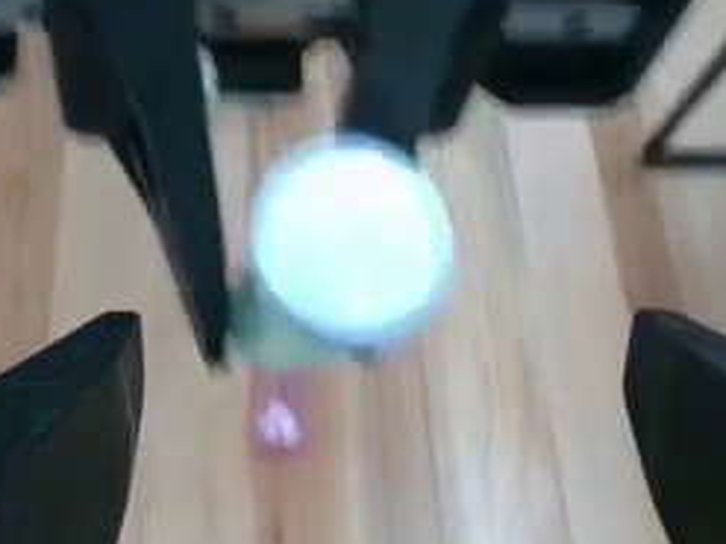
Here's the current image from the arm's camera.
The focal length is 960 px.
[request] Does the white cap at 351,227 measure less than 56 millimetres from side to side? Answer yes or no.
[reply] yes
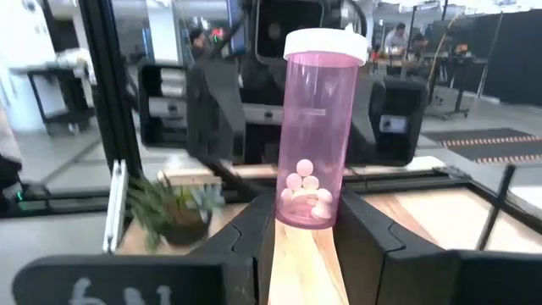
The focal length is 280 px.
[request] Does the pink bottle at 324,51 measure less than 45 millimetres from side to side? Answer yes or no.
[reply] yes
